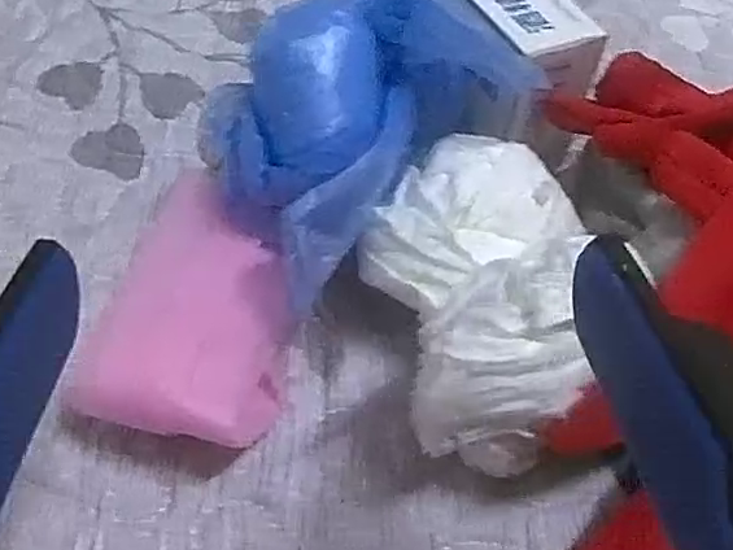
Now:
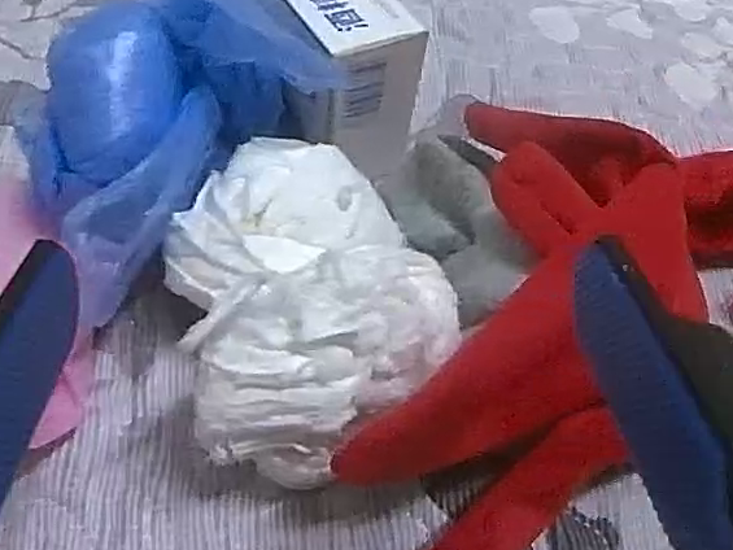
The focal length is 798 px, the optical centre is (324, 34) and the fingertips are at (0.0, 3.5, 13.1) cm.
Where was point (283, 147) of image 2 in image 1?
[482, 143]
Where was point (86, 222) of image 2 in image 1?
[306, 216]
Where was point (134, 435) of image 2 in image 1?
[327, 431]
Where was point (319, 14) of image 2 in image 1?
[507, 16]
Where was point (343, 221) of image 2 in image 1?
[540, 216]
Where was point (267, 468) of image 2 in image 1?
[475, 458]
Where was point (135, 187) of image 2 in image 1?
[356, 181]
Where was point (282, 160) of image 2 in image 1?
[484, 156]
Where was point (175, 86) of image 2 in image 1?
[380, 83]
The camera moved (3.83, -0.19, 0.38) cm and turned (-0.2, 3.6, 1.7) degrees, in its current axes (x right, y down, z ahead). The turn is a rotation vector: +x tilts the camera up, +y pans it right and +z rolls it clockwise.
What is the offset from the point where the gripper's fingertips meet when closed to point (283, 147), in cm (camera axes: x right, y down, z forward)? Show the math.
Match in image 1: (482, 143)
Lens distortion: small
Corrected for the turn = (482, 143) rotated by (0.2, -3.6, -1.7) degrees = (433, 135)
Parallax in x = 433 - 283 = 150 px
Pixels from centre = 433 - 324 = 109 px
Depth = (focal length · move right - pixels from centre · move ahead) / parallax = (798 · 3.83 - 109 · 0.38) / 150 = (3056.34 - 41.42) / 150 = 3014.92 / 150 = 20.1 cm
Right of the camera = (x - centre x) · depth / focal length = (283 - 324) · 20.1 / 798 = -1.0 cm
Down from the camera = (y - centre y) · depth / focal length = (147 - 34) · 20.1 / 798 = 2.8 cm
From the fingertips = (right, down, depth) - fingertips = (-1.0, 2.8, 20.1) - (0.0, 3.5, 13.1) = (-1.0, -0.7, 7.0) cm
Between the fingers? no
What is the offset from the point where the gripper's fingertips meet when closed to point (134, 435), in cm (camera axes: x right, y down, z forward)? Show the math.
Match in image 1: (327, 431)
Lens distortion: too large to triangulate
Depth ≈ 16.8 cm
Right of the camera ≈ -4.5 cm
Down from the camera ≈ 9.5 cm
From the fingertips = (right, down, depth) - fingertips = (-4.5, 9.5, 16.8) - (0.0, 3.5, 13.1) = (-4.5, 6.0, 3.7) cm
Between the fingers? no
